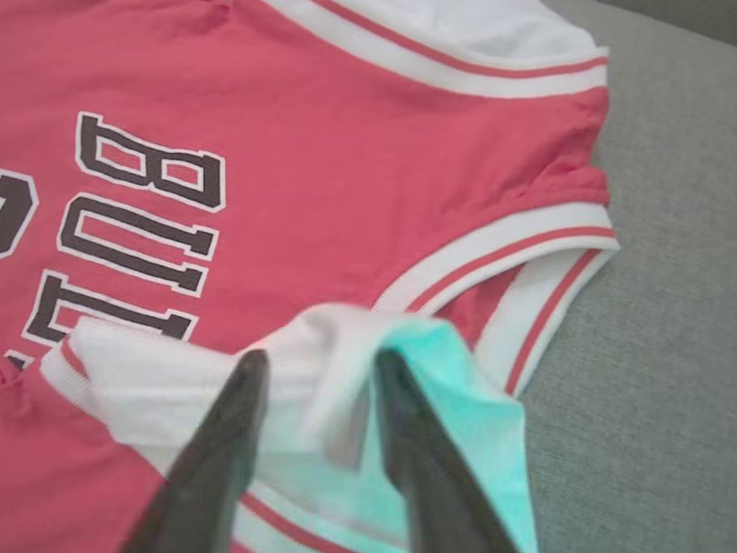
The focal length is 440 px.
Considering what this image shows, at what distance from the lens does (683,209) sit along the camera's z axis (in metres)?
0.194

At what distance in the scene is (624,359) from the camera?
164 mm

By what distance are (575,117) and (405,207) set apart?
8.8 centimetres

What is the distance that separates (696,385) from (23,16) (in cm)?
34.0

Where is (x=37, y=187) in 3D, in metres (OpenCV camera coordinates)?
(-0.136, -0.038, 0.168)

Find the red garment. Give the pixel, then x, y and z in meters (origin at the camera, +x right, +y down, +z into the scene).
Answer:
(320, 148), at (-0.020, -0.053, 0.187)

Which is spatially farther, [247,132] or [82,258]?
[247,132]

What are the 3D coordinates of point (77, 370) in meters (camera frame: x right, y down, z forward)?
(-0.097, 0.031, 0.133)

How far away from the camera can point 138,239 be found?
161 mm

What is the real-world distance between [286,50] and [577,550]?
23.0cm

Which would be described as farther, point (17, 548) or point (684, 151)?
point (684, 151)

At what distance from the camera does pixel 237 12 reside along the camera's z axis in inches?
8.62

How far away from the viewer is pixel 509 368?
0.155 m

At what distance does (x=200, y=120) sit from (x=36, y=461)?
0.146 metres

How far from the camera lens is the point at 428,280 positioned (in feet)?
0.533

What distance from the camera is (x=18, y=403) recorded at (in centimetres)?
13.0

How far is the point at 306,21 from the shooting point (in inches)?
8.59

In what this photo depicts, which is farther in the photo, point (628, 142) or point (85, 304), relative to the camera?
point (628, 142)
